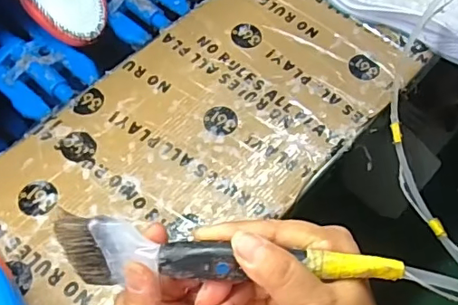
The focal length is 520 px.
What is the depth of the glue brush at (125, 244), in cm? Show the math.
Edges: (54, 226), (405, 277)
True span parallel to the image plane ≈ 17.9 cm
Span in the image = √((405 − 54)² + (277 − 226)²) = 355 px
Distance = focal length × true span / span in the image = 520 × 17.9 / 355 = 26.2 cm
